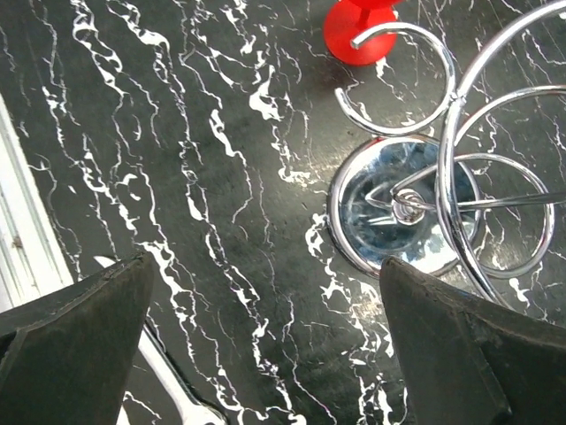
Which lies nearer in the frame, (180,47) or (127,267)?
(127,267)

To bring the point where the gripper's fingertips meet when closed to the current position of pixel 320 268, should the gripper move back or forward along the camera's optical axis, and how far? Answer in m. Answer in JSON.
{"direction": "forward", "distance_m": 0.236}

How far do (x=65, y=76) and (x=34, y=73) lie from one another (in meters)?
0.036

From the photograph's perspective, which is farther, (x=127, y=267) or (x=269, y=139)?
(x=269, y=139)

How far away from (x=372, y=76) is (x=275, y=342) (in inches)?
11.28

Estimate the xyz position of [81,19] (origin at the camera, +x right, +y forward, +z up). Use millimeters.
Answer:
(-218, 405, 208)

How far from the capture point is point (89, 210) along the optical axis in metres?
0.394

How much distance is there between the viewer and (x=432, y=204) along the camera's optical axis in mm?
379

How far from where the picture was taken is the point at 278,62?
1.301 ft

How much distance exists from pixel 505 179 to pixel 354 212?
0.153 m

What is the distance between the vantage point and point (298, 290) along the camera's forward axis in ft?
1.261

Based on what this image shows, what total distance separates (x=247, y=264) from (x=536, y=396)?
333mm

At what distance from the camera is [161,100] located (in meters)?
0.398

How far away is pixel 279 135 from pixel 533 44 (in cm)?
27.1

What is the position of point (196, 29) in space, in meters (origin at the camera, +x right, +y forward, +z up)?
(-0.091, 0.401, 0.193)

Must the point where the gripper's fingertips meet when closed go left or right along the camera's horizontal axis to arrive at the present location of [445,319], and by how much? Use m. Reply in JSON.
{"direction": "right", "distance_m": 0.048}

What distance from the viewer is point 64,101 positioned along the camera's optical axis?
0.401 metres

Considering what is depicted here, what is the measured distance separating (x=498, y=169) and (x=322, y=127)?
0.180 meters

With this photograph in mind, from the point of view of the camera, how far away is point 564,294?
0.377 m

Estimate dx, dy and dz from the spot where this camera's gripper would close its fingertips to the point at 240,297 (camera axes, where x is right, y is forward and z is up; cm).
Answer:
(-3.6, 23.7, -6.6)

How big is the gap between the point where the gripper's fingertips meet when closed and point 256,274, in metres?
0.242

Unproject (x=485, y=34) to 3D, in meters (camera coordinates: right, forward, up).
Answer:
(0.205, 0.392, 0.181)

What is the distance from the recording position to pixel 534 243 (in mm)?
381

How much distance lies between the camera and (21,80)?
1.323 feet

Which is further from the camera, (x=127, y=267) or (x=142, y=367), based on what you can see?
(x=142, y=367)
